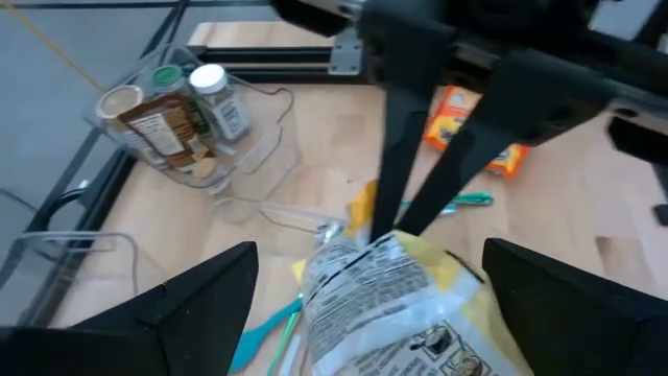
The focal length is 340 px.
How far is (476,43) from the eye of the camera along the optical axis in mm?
114

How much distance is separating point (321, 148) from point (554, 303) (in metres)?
0.43

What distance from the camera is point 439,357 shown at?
0.08 m

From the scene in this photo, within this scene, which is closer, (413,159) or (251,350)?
(413,159)

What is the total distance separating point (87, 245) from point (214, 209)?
172 mm

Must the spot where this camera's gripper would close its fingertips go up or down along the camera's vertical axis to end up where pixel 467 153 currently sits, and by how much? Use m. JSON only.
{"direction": "up", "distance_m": 0.031}

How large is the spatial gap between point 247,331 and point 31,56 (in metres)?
2.82

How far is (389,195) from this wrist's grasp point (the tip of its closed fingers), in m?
0.02

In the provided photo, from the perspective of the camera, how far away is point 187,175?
1.603 ft

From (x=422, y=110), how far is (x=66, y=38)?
9.917 feet

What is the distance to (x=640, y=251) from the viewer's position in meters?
0.37

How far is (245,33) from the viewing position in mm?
652

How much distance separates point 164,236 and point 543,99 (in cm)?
45.9

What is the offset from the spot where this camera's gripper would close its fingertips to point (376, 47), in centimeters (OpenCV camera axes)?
(0.4, -6.9, 0.8)

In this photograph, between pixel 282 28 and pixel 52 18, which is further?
pixel 52 18

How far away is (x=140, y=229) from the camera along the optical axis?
45.3 cm

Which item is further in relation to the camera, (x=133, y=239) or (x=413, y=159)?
(x=133, y=239)

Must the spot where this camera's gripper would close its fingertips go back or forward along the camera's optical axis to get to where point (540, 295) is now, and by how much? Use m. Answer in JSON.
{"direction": "back", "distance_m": 0.029}

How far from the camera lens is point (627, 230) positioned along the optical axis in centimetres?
38.5

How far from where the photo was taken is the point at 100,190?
0.47 metres

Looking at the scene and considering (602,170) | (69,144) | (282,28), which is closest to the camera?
(602,170)

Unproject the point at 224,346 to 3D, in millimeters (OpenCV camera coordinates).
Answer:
(-28, 39, 84)

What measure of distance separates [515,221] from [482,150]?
0.35m

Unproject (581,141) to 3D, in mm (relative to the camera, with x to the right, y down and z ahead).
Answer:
(333, -68, 455)

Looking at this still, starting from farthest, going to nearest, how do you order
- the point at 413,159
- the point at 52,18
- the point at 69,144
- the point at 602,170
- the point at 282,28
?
the point at 52,18, the point at 69,144, the point at 282,28, the point at 602,170, the point at 413,159

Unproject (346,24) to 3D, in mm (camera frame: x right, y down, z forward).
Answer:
(4, -77, 156)

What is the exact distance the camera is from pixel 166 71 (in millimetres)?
443
